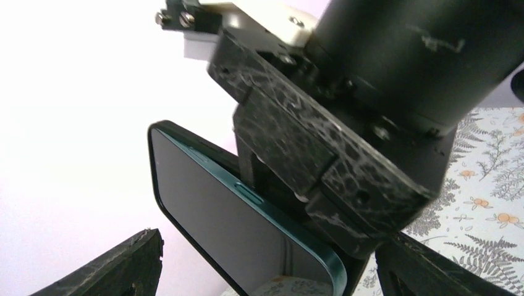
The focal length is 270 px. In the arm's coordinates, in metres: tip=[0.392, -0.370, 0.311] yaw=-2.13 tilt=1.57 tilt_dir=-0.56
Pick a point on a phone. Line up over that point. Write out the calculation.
Phone: pixel (253, 243)
Where the gripper would land: (296, 278)
Offset right in the picture ≈ -0.017 m
Offset up in the picture ≈ 0.021 m
Picture right, in the arm's axes = (cos(yaw), sin(yaw)) = (cos(-2.13), sin(-2.13)) = (-0.531, -0.848)
Picture up, in the arm's axes = (-sin(yaw), cos(yaw)) = (0.848, -0.531)
Move = offset right × picture right + offset up × picture up = -0.017 × (-0.531, -0.848) + 0.021 × (0.848, -0.531) = (0.027, 0.003) m
Target = tip + move = (0.392, -0.370) + (0.027, 0.003) = (0.419, -0.367) m
Length of the move = √(0.027² + 0.003²) = 0.027 m
Already lined up (within 0.02 m)? 0.027 ≥ 0.02, so no
